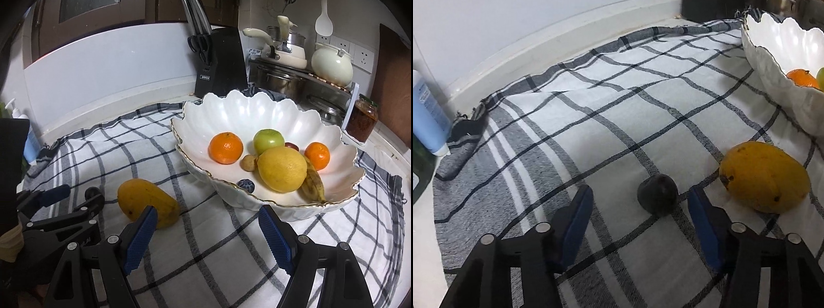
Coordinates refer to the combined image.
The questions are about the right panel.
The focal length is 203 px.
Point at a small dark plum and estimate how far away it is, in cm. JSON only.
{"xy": [657, 198], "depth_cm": 11.8}
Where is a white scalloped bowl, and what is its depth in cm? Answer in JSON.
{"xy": [774, 62], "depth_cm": 13.2}
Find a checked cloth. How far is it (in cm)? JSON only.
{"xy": [610, 111], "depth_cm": 20.5}
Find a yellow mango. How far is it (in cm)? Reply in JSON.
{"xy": [764, 177], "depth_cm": 10.7}
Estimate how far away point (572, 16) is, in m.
0.291
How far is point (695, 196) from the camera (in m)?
0.104
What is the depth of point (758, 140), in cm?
16.3
